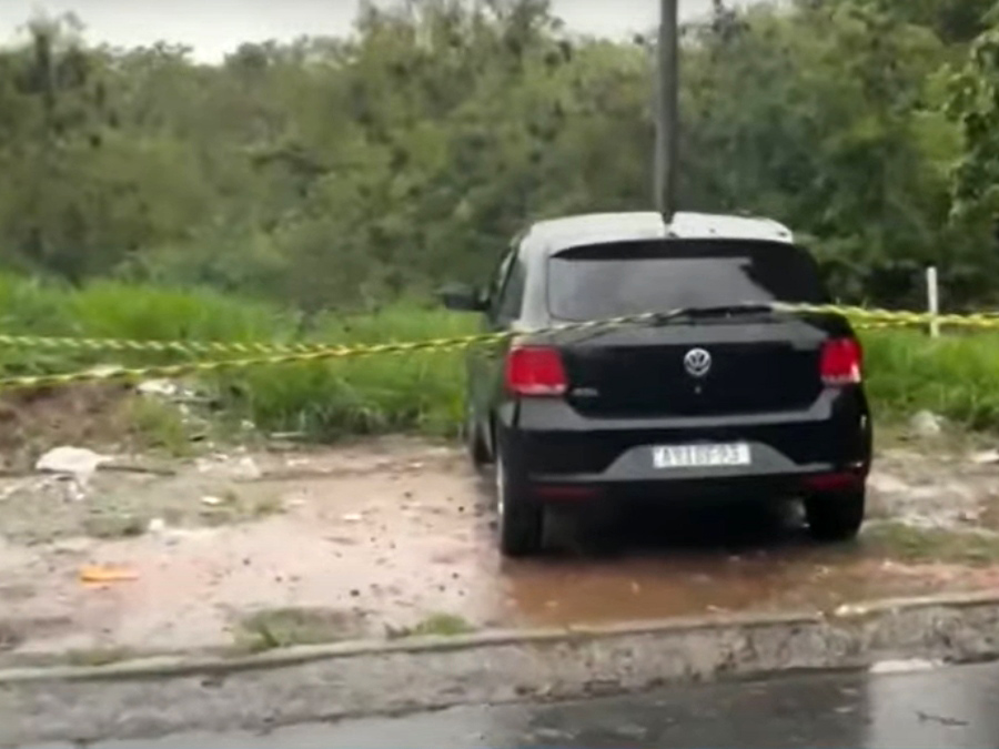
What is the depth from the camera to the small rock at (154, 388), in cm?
1346.9
